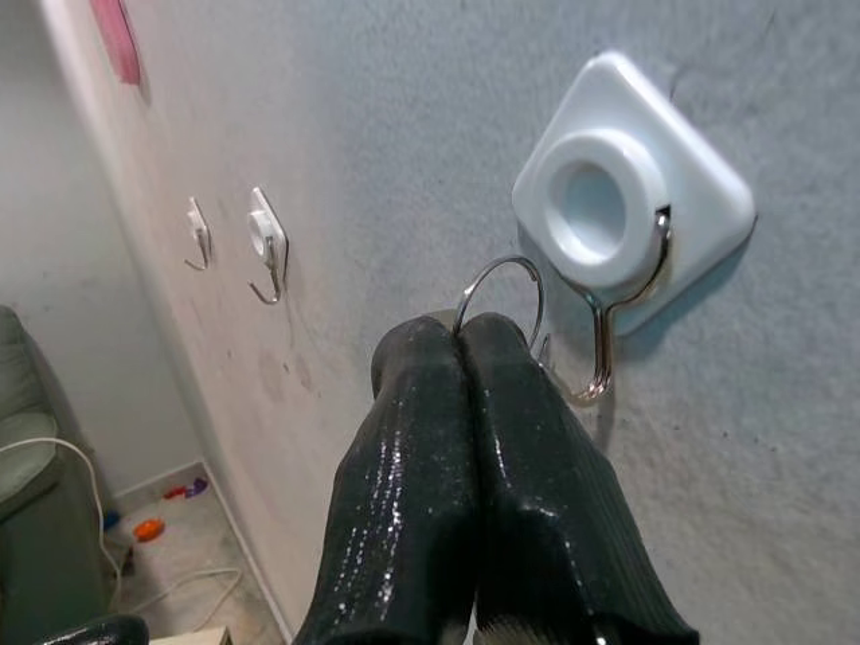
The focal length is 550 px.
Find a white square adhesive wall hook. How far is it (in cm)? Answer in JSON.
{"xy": [633, 202], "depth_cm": 9.1}
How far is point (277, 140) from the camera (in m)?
0.26
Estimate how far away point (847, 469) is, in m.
0.08
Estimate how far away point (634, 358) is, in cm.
11.2
